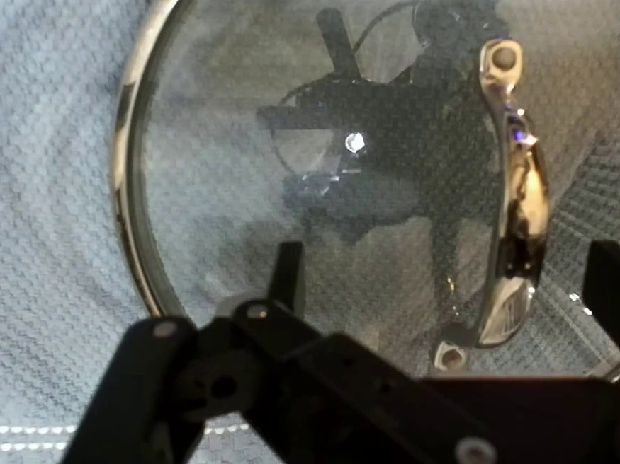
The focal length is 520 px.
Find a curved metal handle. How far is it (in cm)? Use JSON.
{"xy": [521, 227], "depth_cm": 14.3}
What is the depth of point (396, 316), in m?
0.226
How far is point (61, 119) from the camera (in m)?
0.185
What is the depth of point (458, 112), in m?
0.201
